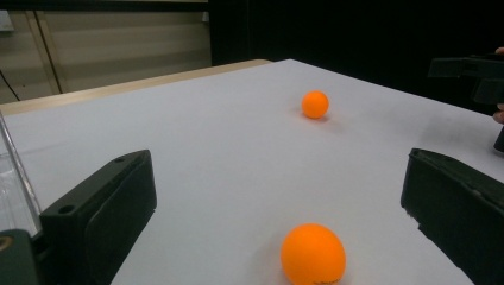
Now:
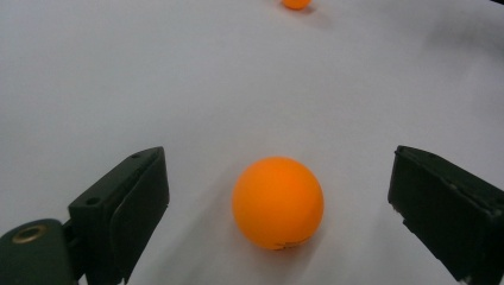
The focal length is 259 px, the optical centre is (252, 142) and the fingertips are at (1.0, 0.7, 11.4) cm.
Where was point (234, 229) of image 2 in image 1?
[282, 275]
